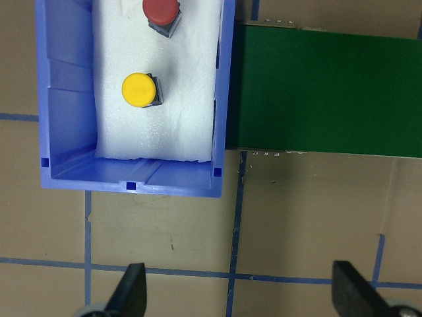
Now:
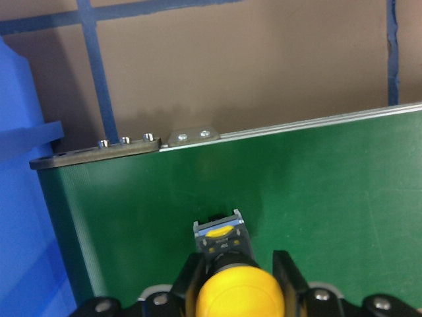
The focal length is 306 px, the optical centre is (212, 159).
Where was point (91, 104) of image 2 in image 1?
[248, 12]
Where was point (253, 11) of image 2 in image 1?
out of view
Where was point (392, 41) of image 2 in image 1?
out of view
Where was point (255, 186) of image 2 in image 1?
[339, 61]
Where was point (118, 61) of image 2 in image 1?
out of view
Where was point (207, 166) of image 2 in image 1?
[318, 43]
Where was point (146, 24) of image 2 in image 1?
out of view
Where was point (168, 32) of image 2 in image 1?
out of view
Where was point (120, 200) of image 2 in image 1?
[270, 50]
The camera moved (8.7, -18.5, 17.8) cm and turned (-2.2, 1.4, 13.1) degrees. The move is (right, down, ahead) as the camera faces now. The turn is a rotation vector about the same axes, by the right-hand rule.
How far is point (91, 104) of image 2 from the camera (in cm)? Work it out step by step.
In image 1: (248, 12)
Lens distortion: small
With the camera's turn undone = (248, 12) rotated by (2.2, -1.4, -13.1) degrees = (205, -6)
Parallax in x = 205 - 91 = 114 px
Pixels from centre = 205 - 212 = -7 px
Depth = (focal length × move right - pixels from centre × move ahead) / parallax = (306 × 8.7 - (-7) × 17.8) / 114 = (2662.2 - (-124.6)) / 114 = 2786.8 / 114 = 24.4 cm
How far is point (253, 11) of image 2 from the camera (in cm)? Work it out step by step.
In image 1: out of view, so can't triangulate
Depth by eye ≈ 24.3 cm
